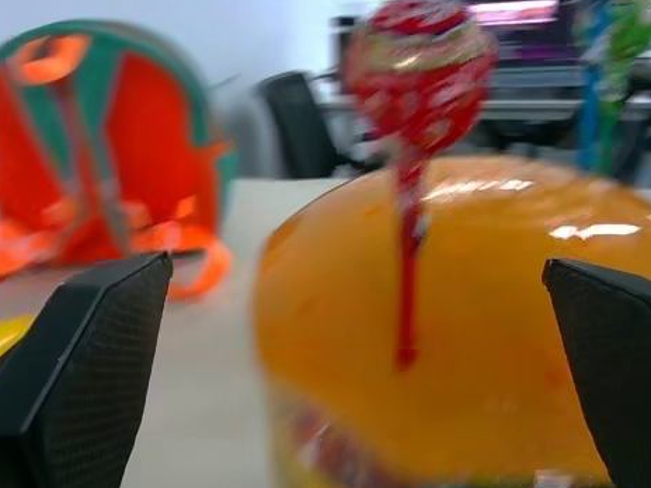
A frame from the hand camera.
Compute the depth of pixel (108,356) in camera coordinates. -> 2.8 inches
What's the depth of pixel (56,335) in this frame? -> 2.6 inches
how far apart pixel (574,246) and pixel (24,229) -> 24.4 inches
What distance is pixel (639,370) from the camera at? -> 2.9 inches
how far is pixel (111,333) from pixel (639,370) in real life -> 2.8 inches
Report the depth value at pixel (24,229). -> 23.7 inches
What is the depth value of pixel (47,334)? -> 2.6 inches
Is pixel (111,333) or is pixel (574,246) the farther one from the camera? -> pixel (574,246)
